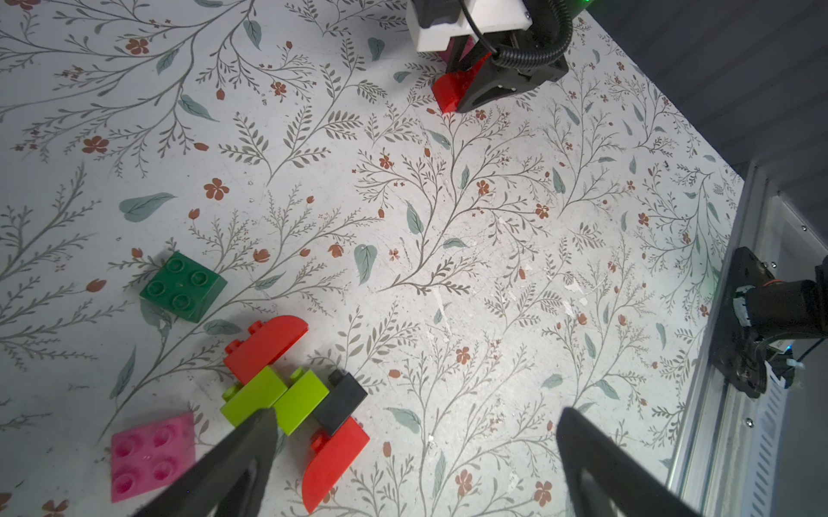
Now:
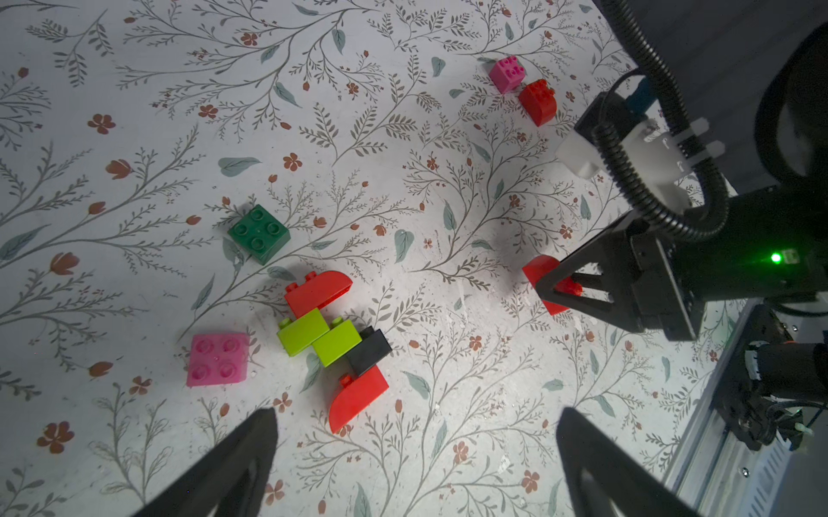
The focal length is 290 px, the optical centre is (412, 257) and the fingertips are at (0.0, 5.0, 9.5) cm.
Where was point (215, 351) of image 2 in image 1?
[144, 448]
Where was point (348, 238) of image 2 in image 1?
[299, 268]
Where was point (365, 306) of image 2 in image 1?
[332, 343]
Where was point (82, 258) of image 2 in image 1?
out of view
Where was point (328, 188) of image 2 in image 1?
[266, 213]
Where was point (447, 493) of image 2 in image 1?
out of view
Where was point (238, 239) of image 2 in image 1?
[155, 301]
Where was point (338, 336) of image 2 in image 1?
[299, 394]
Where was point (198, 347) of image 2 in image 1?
[120, 449]
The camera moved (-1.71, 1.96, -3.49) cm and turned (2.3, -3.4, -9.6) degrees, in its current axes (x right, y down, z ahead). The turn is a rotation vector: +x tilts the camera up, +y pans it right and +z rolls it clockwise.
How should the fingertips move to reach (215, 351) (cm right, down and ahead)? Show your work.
Same point in image 1: (144, 448)
Lens distortion: small
Corrected for the turn = (144, 448) rotated by (-2.3, 3.4, 9.6) degrees = (141, 409)
Shift in x = 141 - 215 = -74 px
Pixels from centre = 141 - 412 = -271 px
Depth = (focal length * move right - pixels from centre * move ahead) / shift = (290 * (-1.71) - (-271) * (-3.49)) / (-74) = (-495.9 - 945.79) / (-74) = -1441.69 / (-74) = 19.5 cm
Right of the camera: about -13.3 cm
Down from the camera: about 6.0 cm
Offset = (right, down, depth) - fingertips = (-13.3, 6.0, 19.5) - (0.0, 5.0, 9.5) = (-13.3, 1.0, 10.0) cm
If I closed now, would that point be between the fingertips? no
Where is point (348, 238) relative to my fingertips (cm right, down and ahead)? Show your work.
Same point in image 1: (299, 268)
Lens distortion: small
Corrected for the turn = (299, 268) rotated by (-2.3, 3.4, 9.6) degrees = (317, 262)
Shift in x = 317 - 348 = -31 px
Pixels from centre = 317 - 412 = -95 px
Depth = (focal length * move right - pixels from centre * move ahead) / shift = (290 * (-1.71) - (-95) * (-3.49)) / (-31) = (-495.9 - 331.55) / (-31) = -827.45 / (-31) = 26.7 cm
Right of the camera: about -6.0 cm
Down from the camera: about -1.6 cm
Offset = (right, down, depth) - fingertips = (-6.0, -1.6, 26.7) - (0.0, 5.0, 9.5) = (-6.0, -6.6, 17.2) cm
If I closed now, would that point be between the fingertips? no
